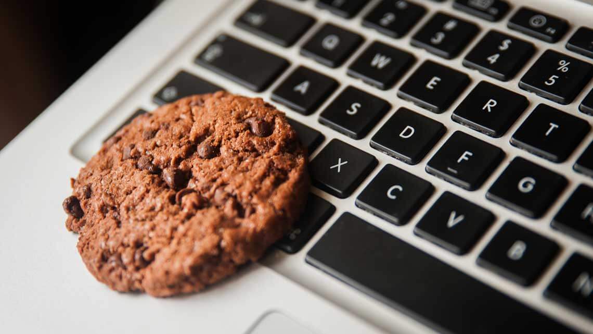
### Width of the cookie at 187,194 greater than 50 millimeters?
Yes

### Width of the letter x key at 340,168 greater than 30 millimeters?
No

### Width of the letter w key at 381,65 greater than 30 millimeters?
No

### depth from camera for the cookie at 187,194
Approximately 262 millimeters

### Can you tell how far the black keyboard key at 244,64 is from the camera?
Approximately 308 millimeters

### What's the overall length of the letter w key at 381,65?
Approximately 22 millimeters

